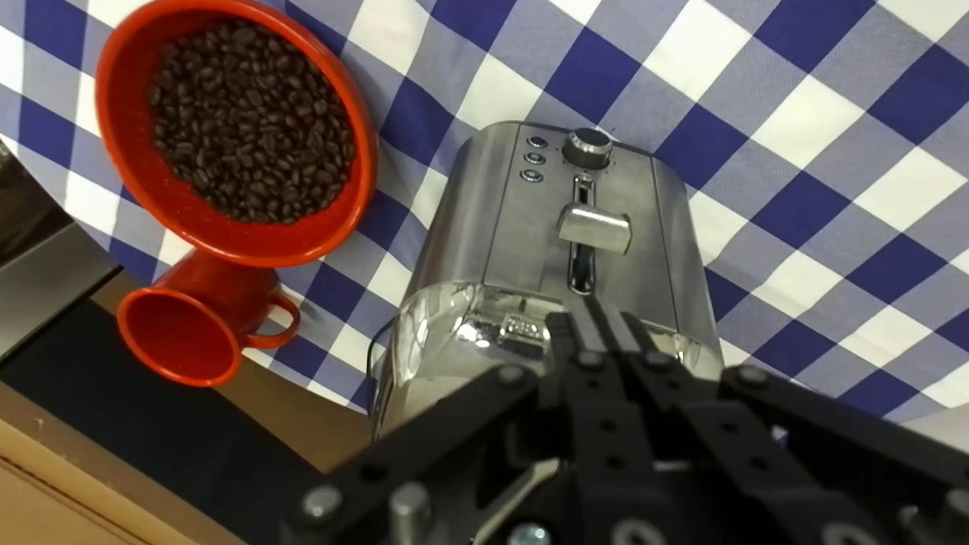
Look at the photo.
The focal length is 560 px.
Operator: Suppose a gap were cut just big enough for the red mug to drop through. Could the round knob be dropped through it?
Robot: Yes
Operator: Would the red mug have a smaller row number than the round knob in an image array where row 0 is the top?
Robot: No
Operator: If I add a logo on one half, which half keeps it off the red mug, right or left?
Robot: Right
Operator: Cutting the print down the middle and keeping only the left piece, would you still have most of the red mug?
Robot: Yes
Operator: If detections are sorted by top-left-origin y in ascending order, which comes first, the round knob or the red mug?
Robot: The round knob
Operator: Would the round knob fit inside a box that only just holds the red mug?
Robot: Yes
